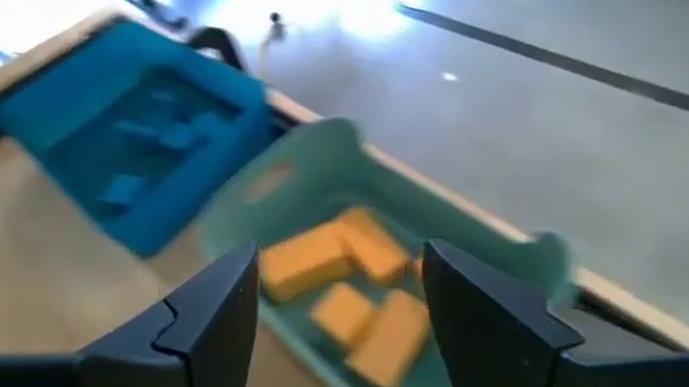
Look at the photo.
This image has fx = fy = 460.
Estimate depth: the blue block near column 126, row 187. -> Around 413 millimeters.
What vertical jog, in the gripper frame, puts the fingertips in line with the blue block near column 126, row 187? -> Down by 94 millimeters.
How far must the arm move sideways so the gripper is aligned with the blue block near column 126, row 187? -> Left by 170 millimeters.
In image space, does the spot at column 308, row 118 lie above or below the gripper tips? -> Above.
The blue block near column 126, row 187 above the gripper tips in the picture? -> Yes.
